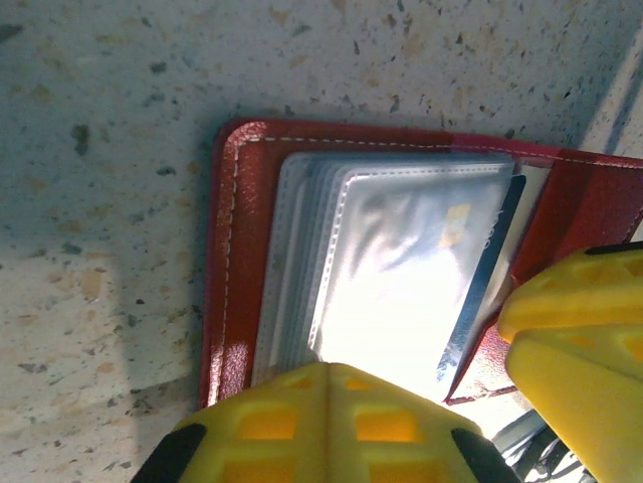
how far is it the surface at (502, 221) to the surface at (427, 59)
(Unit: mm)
50 millimeters
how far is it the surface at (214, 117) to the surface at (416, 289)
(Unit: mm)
62 millimeters
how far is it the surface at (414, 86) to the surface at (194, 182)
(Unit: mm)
50 millimeters
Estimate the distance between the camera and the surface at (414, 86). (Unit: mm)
84 millimeters
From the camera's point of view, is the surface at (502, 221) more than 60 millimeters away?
yep
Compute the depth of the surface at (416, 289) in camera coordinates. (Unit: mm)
97 millimeters
